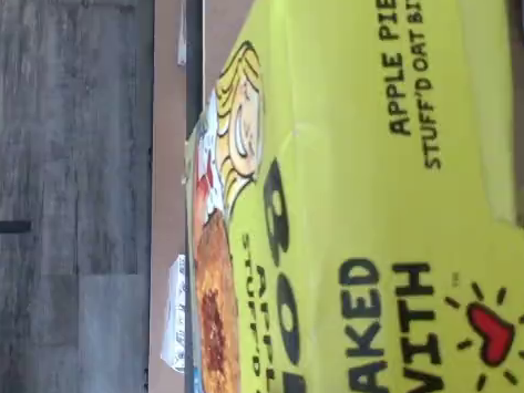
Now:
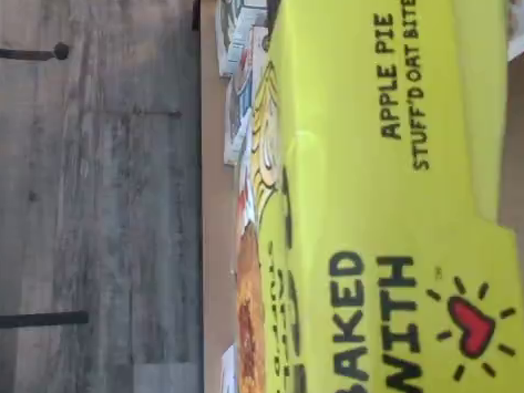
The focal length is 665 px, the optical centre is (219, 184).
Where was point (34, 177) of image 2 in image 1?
out of view
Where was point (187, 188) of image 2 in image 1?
[139, 91]
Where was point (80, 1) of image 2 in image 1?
out of view
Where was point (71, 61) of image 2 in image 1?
out of view
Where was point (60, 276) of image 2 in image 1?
[0, 182]
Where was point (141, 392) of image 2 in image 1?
[86, 303]
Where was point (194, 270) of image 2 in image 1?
[145, 179]
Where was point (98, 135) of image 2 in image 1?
[41, 29]
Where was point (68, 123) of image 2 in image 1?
[7, 15]
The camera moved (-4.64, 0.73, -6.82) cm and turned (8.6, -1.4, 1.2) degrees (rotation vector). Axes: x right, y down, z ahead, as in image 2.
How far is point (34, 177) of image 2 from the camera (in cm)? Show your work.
Same point in image 1: out of view, so can't triangulate
Depth: about 110.1 cm
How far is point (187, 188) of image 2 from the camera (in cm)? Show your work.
Same point in image 1: (139, 91)
Lens distortion: small
Corrected for the turn = (139, 91) rotated by (-8.6, 1.4, -1.2) degrees = (155, 193)
Disparity in x = 155 - 187 = -32 px
Pixels from centre = 155 - 219 = -64 px
Depth = (focal length * move right - pixels from centre * move ahead) / disparity = (665 * (-4.64) - (-64) * (-6.82)) / (-32) = (-3085.6 - 436.48) / (-32) = -3522.08 / (-32) = 110.1 cm
